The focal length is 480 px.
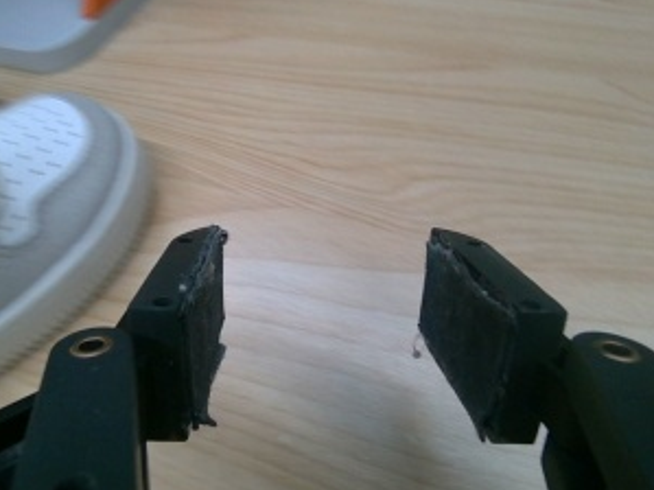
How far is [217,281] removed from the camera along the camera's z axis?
98mm

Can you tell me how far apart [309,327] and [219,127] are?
0.097 metres

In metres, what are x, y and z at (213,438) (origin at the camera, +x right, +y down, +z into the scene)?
(-0.030, 0.051, 0.124)

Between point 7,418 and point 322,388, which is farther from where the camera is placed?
point 322,388

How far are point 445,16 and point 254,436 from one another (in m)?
0.204

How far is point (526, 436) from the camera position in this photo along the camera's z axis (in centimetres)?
8.0

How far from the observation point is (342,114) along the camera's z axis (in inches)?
7.62

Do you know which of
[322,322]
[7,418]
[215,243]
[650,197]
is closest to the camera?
[7,418]

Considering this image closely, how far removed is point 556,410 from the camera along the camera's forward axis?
7.4 cm

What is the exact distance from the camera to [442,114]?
0.190 meters

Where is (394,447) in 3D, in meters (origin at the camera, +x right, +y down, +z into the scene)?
(0.017, 0.051, 0.122)

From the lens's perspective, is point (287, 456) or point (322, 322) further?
point (322, 322)

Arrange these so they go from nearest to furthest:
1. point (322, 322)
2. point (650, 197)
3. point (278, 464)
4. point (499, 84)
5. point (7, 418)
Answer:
1. point (7, 418)
2. point (278, 464)
3. point (322, 322)
4. point (650, 197)
5. point (499, 84)

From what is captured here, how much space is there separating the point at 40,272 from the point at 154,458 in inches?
2.39

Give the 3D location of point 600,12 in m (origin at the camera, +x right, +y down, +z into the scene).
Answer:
(0.122, -0.105, 0.224)

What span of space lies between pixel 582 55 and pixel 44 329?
229mm

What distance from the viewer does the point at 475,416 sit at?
8.5 cm

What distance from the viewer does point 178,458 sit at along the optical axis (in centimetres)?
12.1

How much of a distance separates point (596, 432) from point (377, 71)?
17.8cm

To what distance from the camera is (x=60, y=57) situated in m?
0.219

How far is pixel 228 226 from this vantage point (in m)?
0.164

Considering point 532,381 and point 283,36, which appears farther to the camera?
point 283,36

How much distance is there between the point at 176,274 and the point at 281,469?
2.61 inches
